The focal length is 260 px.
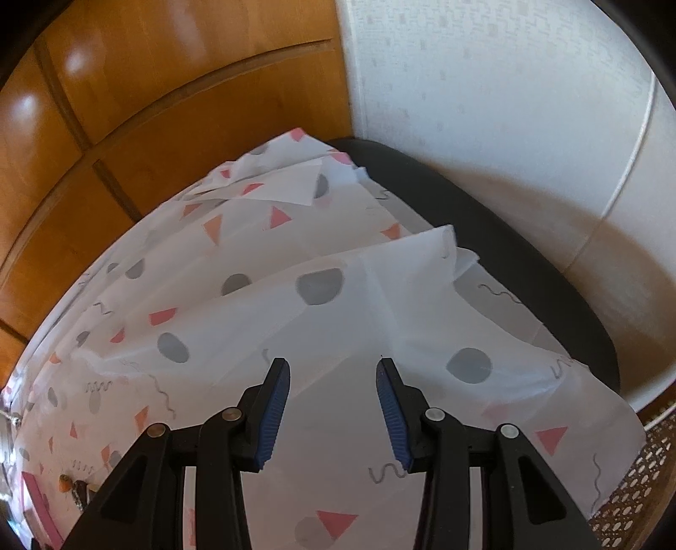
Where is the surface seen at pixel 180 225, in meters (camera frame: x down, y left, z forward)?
(-0.094, 0.203, 0.296)

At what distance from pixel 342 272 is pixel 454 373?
0.10 metres

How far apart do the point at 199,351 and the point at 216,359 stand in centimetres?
1.6

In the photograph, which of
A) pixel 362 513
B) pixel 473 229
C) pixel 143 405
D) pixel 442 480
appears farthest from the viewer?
pixel 473 229

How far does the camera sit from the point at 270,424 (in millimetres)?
81

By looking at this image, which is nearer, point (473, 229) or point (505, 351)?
point (505, 351)

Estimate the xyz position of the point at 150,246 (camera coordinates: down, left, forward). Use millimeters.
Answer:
(-66, 248, 287)

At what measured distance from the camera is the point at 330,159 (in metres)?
0.27

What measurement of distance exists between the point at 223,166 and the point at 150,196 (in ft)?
0.40

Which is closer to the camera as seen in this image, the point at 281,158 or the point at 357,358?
the point at 357,358

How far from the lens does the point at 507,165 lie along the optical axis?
0.22 meters

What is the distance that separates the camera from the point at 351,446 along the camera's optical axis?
0.16 m

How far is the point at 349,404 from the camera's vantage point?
0.17 m

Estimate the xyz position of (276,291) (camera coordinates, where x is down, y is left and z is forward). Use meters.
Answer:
(-0.002, 0.037, 0.169)

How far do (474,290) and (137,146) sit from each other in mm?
429

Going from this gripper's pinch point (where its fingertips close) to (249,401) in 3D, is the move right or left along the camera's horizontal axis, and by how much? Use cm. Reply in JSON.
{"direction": "left", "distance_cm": 3.1}

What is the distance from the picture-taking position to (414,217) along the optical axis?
259mm

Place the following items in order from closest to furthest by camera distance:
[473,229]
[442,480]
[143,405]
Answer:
[442,480] < [143,405] < [473,229]

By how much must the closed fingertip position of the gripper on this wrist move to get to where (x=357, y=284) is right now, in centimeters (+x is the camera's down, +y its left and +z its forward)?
(-4.3, -1.4, 3.5)

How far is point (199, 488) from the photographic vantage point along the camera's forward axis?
4.3 cm

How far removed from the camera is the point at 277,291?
0.554 feet

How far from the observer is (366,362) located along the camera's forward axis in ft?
0.60

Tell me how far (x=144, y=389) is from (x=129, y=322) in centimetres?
8.2

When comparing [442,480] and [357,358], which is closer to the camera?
[442,480]

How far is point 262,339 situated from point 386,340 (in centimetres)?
8.7

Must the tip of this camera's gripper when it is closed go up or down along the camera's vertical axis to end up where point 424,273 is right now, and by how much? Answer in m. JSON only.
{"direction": "up", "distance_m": 0.052}

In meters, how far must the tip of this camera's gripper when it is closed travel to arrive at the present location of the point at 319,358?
0.06
